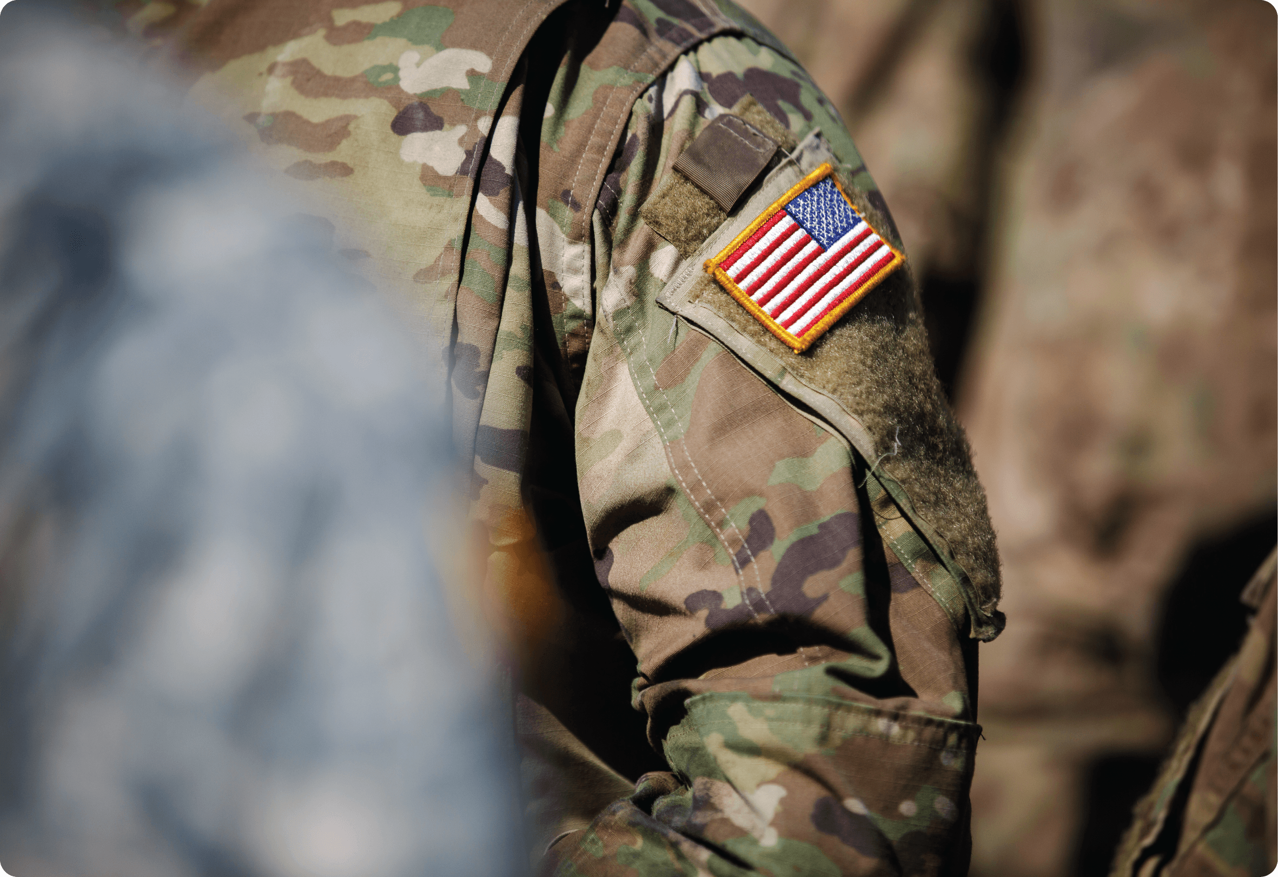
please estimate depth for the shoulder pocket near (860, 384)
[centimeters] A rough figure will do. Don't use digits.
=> thirty-nine centimetres
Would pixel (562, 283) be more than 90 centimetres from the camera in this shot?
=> nope
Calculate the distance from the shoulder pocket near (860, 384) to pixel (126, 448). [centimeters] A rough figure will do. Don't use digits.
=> thirty-one centimetres
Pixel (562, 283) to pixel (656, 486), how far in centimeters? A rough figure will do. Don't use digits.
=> ten centimetres
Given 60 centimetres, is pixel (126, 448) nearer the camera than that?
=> yep
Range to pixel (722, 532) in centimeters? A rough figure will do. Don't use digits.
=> thirty-eight centimetres
